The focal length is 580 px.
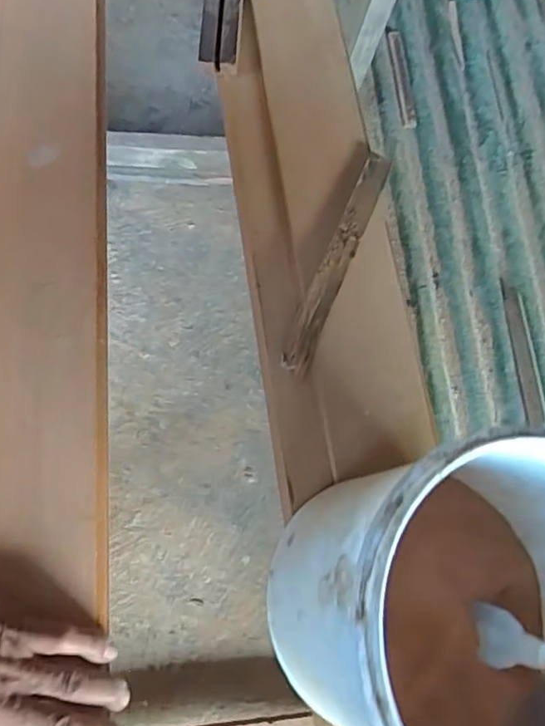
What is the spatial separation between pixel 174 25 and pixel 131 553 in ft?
4.67

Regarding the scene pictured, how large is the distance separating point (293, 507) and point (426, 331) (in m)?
0.94

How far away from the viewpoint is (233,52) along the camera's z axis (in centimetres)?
54.4

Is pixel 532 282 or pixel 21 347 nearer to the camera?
pixel 21 347

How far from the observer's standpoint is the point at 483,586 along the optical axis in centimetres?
39.3

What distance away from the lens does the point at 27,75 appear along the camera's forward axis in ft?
1.69

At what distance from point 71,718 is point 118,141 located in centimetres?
128.9

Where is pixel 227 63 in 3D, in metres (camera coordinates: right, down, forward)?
(-0.043, -0.285, 0.544)

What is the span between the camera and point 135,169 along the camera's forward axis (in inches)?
56.31

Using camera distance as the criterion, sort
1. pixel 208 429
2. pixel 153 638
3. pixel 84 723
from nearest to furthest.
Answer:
1. pixel 84 723
2. pixel 153 638
3. pixel 208 429

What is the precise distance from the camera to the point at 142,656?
3.863ft

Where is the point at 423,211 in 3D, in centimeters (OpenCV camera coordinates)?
(36.0, -36.4, 140.7)

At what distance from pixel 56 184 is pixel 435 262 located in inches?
42.32

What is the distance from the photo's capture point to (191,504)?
1.28 m

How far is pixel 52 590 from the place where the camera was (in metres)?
0.38

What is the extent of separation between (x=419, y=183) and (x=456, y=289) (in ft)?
0.94

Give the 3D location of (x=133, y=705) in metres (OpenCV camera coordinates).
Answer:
(-0.269, 0.660, 1.122)

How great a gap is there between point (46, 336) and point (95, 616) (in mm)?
203

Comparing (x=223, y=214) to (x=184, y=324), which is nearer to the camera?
(x=184, y=324)

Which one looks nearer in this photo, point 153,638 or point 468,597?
point 468,597

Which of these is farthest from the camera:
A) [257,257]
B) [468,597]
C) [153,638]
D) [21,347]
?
[153,638]

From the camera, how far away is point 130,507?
124.8 cm

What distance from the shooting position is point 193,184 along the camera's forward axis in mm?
1494
